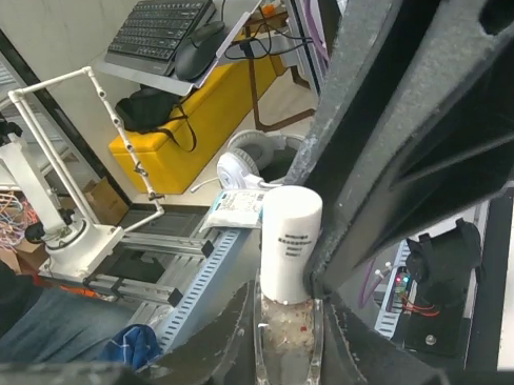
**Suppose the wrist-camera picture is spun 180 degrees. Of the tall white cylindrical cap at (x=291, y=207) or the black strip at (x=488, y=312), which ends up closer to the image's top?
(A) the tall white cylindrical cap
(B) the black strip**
(B)

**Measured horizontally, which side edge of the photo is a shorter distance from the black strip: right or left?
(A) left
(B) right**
(B)

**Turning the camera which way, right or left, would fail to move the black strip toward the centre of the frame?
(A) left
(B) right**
(A)

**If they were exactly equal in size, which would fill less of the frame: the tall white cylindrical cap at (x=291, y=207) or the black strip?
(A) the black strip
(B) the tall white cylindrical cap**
(A)

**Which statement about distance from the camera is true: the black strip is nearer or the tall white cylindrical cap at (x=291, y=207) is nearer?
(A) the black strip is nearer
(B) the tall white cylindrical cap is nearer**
(B)

